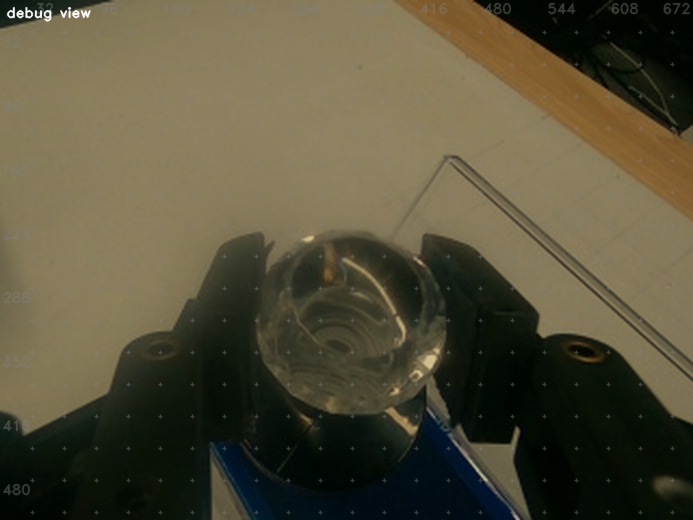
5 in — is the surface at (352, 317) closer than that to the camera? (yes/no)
yes
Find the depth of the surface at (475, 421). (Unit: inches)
3.3 in
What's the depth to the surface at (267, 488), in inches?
6.8 in
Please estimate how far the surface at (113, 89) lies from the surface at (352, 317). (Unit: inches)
11.3 in
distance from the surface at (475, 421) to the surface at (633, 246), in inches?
9.9 in
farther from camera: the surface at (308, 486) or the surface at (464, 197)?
the surface at (464, 197)
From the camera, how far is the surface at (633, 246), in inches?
11.3 in
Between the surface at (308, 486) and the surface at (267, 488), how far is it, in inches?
3.5 in
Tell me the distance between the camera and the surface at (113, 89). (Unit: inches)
11.7 in
